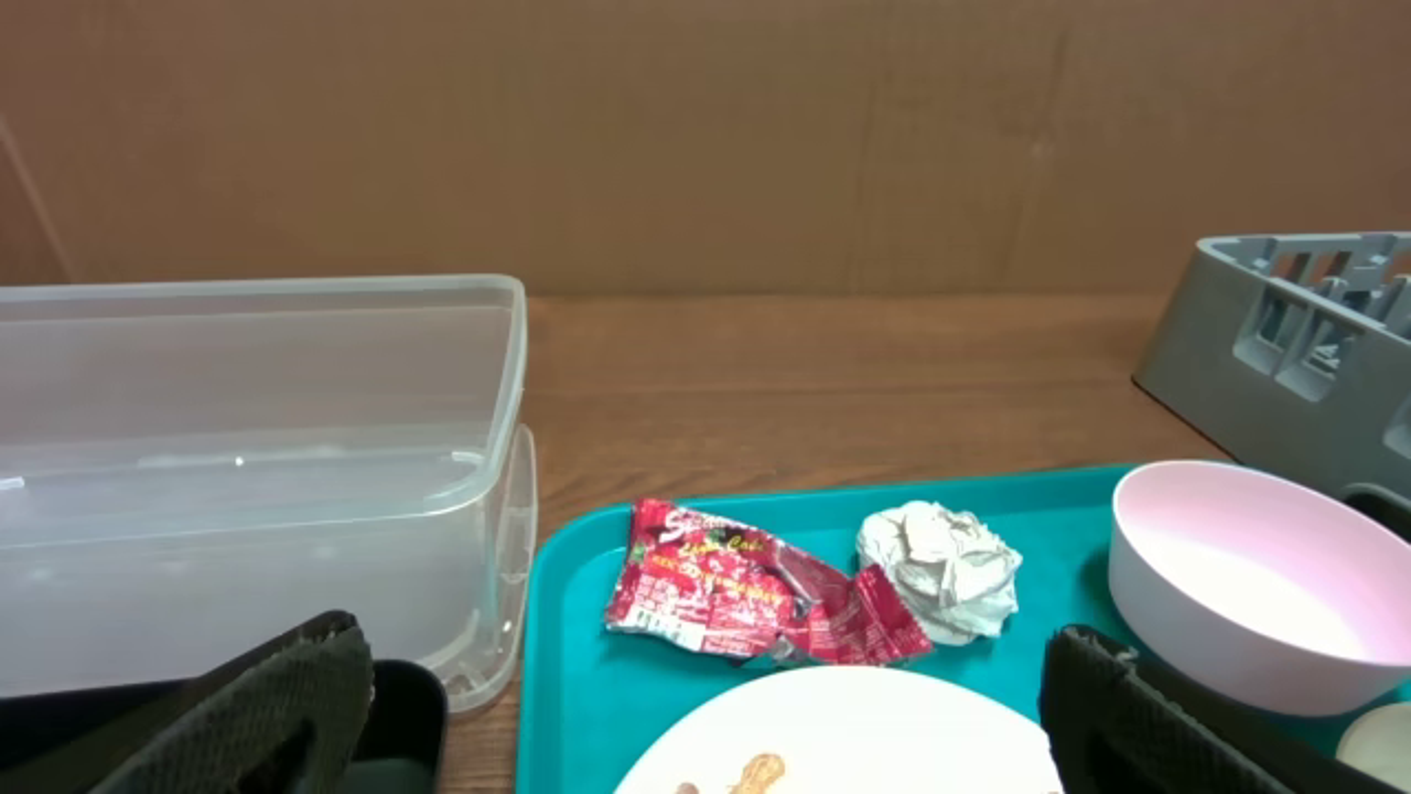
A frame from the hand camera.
Between the bowl seen at column 1257, row 572 and the image centre, which has the smaller pixel x-coordinate, the object or the centre?

The centre

Would rotating the camera to the left push the bowl seen at column 1257, row 572 further from the centre of view?

Yes

